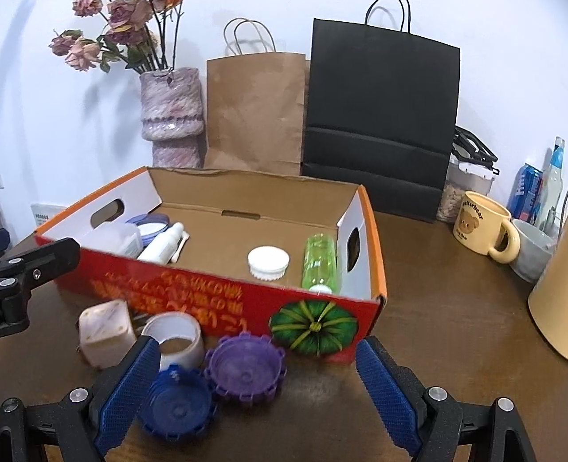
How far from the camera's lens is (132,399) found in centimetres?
6.7

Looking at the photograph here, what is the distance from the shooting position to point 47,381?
127 millimetres

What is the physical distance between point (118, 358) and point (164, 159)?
0.439 metres

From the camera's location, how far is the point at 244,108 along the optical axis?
18.86 inches

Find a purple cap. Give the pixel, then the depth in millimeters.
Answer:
[246, 373], 157 millimeters

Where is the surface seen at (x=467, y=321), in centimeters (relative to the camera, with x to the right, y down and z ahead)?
(19.9, 8.9, 23.1)

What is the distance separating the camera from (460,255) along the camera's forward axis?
0.351 m

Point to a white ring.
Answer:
(174, 332)

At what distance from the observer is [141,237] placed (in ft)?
0.918

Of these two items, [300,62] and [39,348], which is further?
[300,62]

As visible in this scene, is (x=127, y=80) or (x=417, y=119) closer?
(x=417, y=119)

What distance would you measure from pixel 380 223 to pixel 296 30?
406 millimetres

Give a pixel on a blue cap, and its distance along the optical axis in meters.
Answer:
(176, 409), 0.136 meters

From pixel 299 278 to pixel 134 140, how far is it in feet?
1.987

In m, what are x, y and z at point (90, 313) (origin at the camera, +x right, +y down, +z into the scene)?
(-0.148, 0.060, 0.164)

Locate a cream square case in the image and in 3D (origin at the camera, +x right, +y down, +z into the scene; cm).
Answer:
(106,332), at (-12.4, 6.9, 15.2)

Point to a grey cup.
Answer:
(533,250)

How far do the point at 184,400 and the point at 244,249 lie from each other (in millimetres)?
196

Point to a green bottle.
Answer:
[320,261]

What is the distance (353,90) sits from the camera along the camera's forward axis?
15.25 inches

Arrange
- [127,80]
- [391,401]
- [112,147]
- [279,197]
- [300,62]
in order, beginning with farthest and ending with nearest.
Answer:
[112,147]
[127,80]
[300,62]
[279,197]
[391,401]

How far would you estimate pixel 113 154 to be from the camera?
64.5 centimetres

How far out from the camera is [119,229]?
26.8 cm
